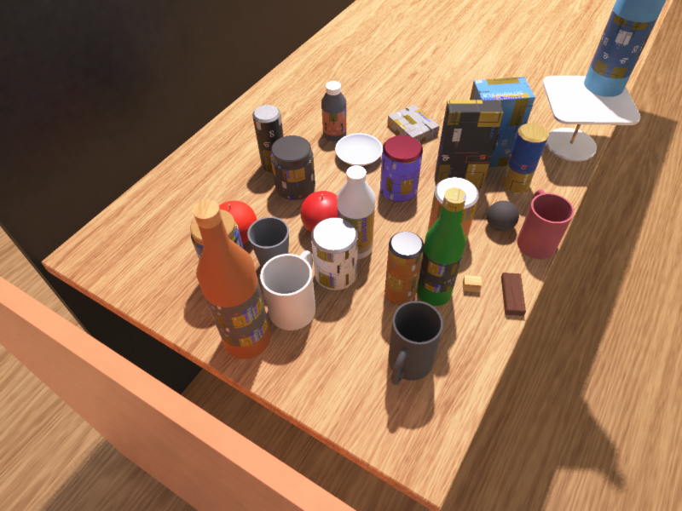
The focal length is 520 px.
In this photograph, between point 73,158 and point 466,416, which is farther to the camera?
point 73,158

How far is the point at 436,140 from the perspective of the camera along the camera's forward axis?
1125mm

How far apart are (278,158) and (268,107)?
11.5 cm

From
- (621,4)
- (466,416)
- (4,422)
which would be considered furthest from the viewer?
(4,422)

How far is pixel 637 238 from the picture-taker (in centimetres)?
192.3

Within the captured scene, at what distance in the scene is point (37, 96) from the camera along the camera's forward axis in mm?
807

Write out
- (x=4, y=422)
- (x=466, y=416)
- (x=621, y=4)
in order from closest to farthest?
(x=466, y=416), (x=621, y=4), (x=4, y=422)

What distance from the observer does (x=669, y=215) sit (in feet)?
6.528

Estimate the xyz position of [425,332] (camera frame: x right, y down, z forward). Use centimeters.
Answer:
(12.8, 11.7, 78.8)

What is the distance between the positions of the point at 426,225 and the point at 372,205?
6.88 inches

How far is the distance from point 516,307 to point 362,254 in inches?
10.69

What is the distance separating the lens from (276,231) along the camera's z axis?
35.07 inches

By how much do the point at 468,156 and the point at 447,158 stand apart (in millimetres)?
38

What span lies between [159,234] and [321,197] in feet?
1.041

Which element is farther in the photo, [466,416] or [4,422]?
[4,422]

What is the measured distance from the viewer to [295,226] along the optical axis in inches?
38.63

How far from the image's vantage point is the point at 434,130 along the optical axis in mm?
1118

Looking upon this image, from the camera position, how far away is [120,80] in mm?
926

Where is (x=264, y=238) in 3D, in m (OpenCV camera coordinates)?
(-0.132, -0.029, 0.900)

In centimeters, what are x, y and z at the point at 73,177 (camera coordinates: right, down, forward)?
(-47.5, -13.9, 92.5)

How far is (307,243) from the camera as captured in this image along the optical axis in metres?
0.955

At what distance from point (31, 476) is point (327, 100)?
130.1 centimetres

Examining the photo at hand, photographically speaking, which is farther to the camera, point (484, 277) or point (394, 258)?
point (484, 277)
